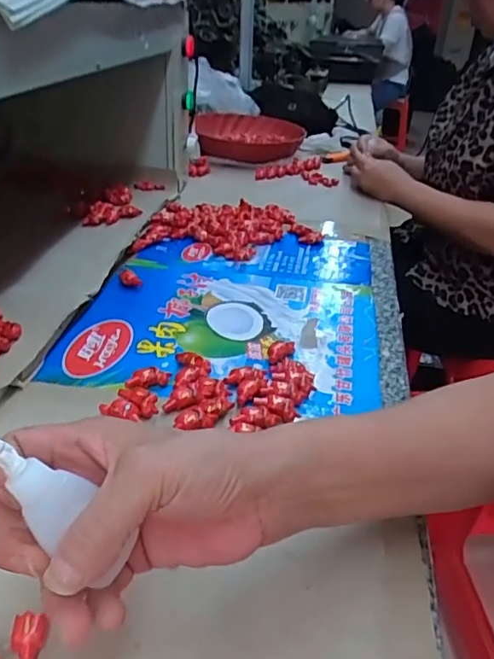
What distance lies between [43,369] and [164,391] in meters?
0.107

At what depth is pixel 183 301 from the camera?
1.932ft

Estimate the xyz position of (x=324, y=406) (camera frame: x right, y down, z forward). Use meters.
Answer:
(0.063, 0.063, 0.452)

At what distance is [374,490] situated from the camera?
299 mm

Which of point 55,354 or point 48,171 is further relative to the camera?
point 48,171

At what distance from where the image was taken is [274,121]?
122.4 cm

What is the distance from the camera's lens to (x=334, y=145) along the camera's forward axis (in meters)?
1.209

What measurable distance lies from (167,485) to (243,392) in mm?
216

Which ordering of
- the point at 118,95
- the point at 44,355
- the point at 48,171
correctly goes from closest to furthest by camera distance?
the point at 44,355 < the point at 118,95 < the point at 48,171

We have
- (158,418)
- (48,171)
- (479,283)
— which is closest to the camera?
(158,418)

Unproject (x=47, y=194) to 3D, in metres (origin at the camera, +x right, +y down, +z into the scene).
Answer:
(-0.314, -0.213, 0.869)

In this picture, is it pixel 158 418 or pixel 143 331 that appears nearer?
pixel 158 418

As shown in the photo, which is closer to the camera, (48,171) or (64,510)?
(64,510)

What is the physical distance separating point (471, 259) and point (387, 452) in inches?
29.26

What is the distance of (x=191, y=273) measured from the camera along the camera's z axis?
2.114 ft

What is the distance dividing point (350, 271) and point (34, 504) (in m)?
0.520

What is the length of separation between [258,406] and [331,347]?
0.130m

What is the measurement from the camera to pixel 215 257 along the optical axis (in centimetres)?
68.5

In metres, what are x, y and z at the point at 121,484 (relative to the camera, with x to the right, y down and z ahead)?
(-0.051, 0.063, 0.223)

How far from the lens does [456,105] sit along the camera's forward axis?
1.030 m

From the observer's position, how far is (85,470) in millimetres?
256

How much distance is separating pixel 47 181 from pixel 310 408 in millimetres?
615

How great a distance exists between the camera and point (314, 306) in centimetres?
59.5
